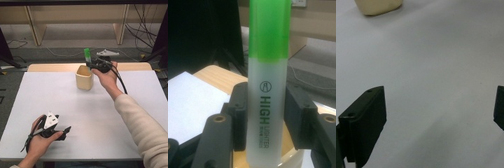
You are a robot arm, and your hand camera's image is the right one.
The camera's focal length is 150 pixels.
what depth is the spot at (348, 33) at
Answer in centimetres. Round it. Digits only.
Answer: 27
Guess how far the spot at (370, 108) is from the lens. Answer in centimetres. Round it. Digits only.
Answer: 8
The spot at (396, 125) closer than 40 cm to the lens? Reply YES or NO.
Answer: YES
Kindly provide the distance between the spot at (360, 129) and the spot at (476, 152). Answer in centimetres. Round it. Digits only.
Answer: 11
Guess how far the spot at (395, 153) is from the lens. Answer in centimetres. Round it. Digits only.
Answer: 14
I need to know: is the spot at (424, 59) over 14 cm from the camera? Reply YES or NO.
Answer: YES
